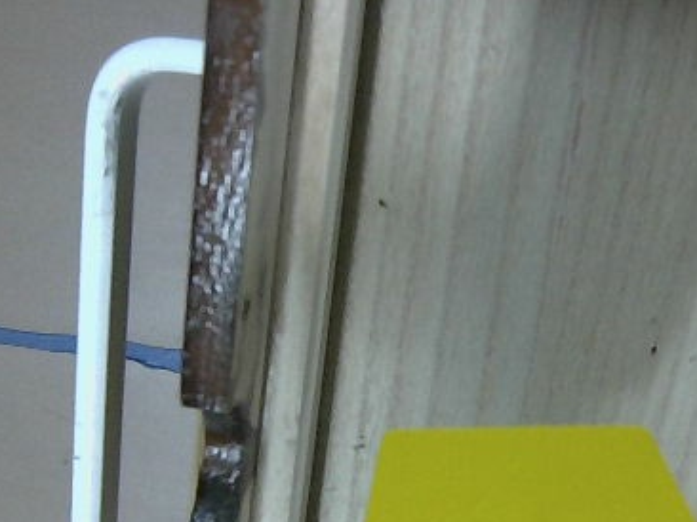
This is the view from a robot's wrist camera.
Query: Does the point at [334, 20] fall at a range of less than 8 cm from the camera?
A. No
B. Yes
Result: A. No
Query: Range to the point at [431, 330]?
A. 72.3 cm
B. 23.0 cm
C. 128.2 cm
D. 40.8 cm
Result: B. 23.0 cm
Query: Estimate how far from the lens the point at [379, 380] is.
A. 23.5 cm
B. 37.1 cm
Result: A. 23.5 cm
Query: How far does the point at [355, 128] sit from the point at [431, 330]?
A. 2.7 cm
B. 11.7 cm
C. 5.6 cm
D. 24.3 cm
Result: C. 5.6 cm
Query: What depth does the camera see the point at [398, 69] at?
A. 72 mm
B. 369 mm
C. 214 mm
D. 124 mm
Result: C. 214 mm
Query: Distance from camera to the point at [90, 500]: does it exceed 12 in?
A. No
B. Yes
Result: A. No
